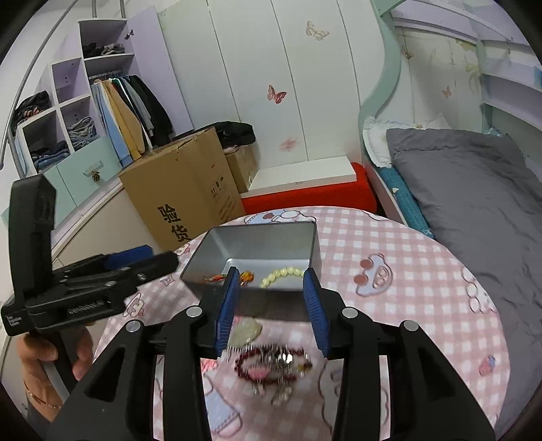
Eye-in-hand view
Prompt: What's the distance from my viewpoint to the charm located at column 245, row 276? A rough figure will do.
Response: Roughly 28 cm

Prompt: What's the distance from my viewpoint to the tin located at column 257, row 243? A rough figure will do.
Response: Roughly 28 cm

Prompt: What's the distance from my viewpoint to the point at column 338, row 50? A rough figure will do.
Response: Roughly 89 cm

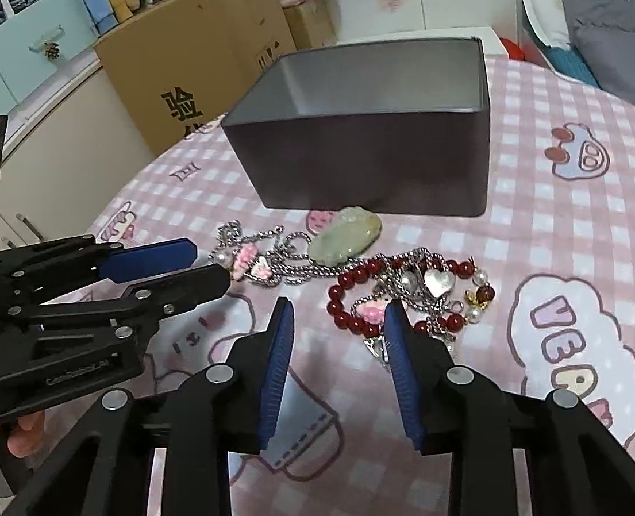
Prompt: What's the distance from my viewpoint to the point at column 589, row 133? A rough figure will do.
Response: Roughly 19 cm

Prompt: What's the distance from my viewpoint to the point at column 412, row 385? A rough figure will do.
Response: Roughly 8 cm

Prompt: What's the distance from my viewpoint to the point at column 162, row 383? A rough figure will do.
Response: Roughly 17 cm

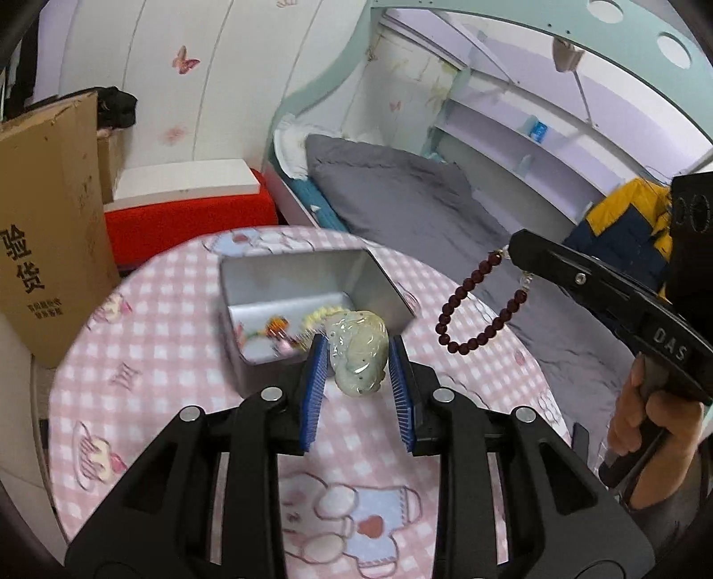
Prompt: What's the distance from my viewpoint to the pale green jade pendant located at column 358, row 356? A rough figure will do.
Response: Roughly 12 cm

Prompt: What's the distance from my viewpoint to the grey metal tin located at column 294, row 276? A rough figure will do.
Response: Roughly 25 cm

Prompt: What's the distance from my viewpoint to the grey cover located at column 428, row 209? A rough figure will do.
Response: Roughly 113 cm

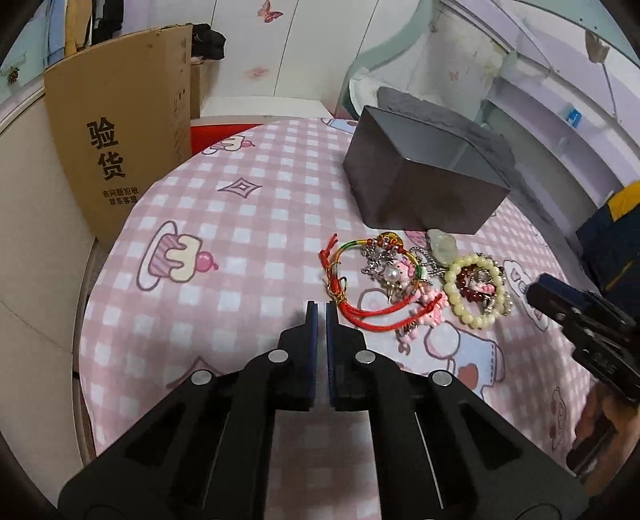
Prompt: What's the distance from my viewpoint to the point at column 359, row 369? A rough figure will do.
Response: Roughly 7 cm

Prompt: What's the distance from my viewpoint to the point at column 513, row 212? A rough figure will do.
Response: Roughly 31 cm

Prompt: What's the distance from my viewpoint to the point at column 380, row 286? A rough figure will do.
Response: Roughly 16 cm

